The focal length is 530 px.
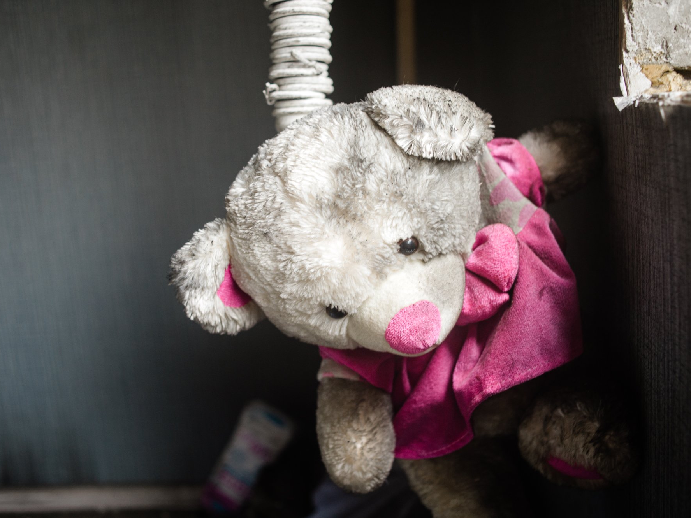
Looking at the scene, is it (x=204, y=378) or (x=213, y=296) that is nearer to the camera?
(x=213, y=296)

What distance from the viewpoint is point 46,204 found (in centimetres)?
107

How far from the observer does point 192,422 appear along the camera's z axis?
117 centimetres

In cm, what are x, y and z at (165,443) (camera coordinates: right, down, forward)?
(-40, 41, 118)

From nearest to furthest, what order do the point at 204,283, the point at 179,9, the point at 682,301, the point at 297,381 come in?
the point at 682,301 < the point at 204,283 < the point at 179,9 < the point at 297,381

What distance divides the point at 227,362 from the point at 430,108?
848 mm

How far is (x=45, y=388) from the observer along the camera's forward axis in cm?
114

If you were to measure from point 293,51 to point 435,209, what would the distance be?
254 millimetres

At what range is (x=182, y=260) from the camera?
0.49 metres

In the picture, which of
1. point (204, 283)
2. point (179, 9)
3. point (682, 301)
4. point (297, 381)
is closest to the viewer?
point (682, 301)

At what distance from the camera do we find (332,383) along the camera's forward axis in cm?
60

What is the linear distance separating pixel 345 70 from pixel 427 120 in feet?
2.00

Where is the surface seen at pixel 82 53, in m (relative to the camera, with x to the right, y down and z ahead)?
(-0.50, -0.39, 1.01)

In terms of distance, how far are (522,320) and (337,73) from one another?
674mm

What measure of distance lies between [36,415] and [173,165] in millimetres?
636

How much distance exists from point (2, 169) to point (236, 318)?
824mm

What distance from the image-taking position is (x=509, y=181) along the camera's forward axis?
55cm

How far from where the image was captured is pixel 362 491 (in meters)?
0.55

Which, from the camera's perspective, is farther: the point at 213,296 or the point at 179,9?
the point at 179,9

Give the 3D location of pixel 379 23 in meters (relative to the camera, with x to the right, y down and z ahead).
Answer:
(0.06, -0.44, 0.99)

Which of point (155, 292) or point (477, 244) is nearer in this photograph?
point (477, 244)

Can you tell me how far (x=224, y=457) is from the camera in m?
1.12

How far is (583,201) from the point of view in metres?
0.67
